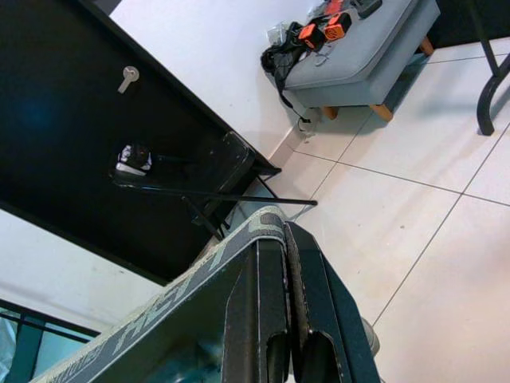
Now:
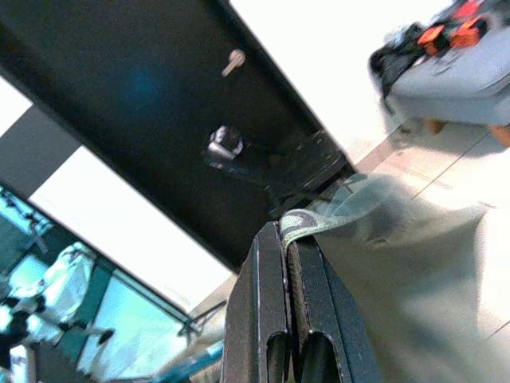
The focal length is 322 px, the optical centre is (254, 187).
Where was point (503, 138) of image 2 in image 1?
[383, 114]
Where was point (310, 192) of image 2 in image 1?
[226, 194]
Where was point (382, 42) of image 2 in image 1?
[269, 43]
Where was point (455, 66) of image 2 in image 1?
[331, 57]
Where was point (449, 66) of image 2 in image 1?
[326, 57]
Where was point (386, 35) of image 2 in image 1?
[271, 36]
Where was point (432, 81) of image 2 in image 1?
[316, 72]
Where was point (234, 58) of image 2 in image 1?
[127, 75]
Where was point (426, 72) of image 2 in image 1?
[310, 65]
